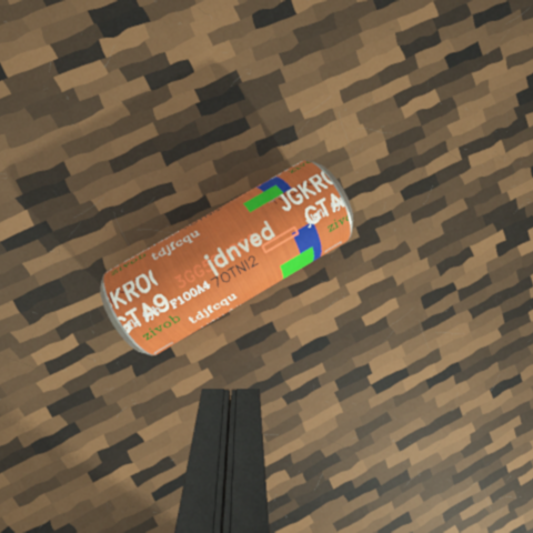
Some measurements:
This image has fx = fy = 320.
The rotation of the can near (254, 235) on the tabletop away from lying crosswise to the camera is 29 deg.
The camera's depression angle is 77 deg.
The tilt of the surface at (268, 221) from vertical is 72 deg.
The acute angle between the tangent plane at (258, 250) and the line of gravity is 87 deg.
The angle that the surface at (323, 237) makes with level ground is 31 deg.
